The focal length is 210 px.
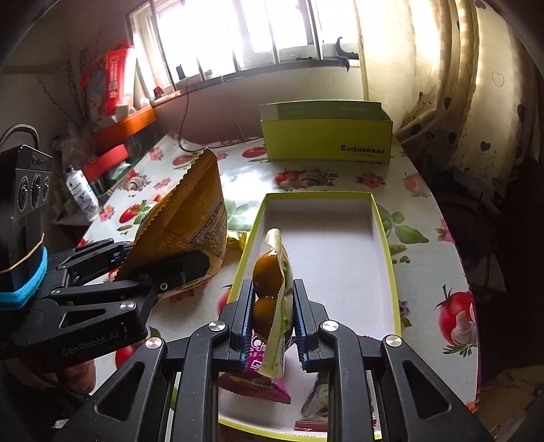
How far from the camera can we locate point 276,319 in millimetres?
85

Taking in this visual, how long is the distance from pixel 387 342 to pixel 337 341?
0.021 meters

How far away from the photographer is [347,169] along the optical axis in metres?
0.383

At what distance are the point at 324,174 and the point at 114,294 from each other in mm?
379

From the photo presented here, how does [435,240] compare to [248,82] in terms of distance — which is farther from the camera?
[248,82]

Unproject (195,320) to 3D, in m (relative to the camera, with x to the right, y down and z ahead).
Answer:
(-0.087, 0.102, 0.214)

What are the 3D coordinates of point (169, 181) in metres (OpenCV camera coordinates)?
(-0.268, -0.131, 0.495)

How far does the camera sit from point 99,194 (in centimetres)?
53.8

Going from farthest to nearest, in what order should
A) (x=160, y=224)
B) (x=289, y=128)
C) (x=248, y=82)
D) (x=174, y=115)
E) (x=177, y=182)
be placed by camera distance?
(x=174, y=115), (x=248, y=82), (x=177, y=182), (x=289, y=128), (x=160, y=224)

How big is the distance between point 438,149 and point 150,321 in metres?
0.866

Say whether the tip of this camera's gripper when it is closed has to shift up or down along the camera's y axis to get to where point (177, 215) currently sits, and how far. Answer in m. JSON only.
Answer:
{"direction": "up", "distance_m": 0.045}

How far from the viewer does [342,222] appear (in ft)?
0.907

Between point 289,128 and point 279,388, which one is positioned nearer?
point 279,388

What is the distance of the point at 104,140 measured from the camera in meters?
0.595

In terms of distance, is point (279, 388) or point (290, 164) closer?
point (279, 388)

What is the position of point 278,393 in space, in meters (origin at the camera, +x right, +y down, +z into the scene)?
(0.006, 0.124, 0.125)

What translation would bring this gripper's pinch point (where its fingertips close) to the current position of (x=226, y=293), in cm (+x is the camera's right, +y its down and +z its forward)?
(-5.4, 3.6, 10.5)

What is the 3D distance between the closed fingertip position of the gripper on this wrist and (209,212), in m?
0.063

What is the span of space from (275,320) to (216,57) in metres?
0.828

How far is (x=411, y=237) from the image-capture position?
238mm

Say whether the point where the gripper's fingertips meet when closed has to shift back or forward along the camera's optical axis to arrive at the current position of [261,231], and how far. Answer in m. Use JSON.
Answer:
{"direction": "forward", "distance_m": 0.144}

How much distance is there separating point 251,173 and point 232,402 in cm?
40.0

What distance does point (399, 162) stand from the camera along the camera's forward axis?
1.221 feet

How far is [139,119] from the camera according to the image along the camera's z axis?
0.604m

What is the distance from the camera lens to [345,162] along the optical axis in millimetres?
402

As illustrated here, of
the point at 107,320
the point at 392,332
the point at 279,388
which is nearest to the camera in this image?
the point at 107,320

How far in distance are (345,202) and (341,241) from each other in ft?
0.191
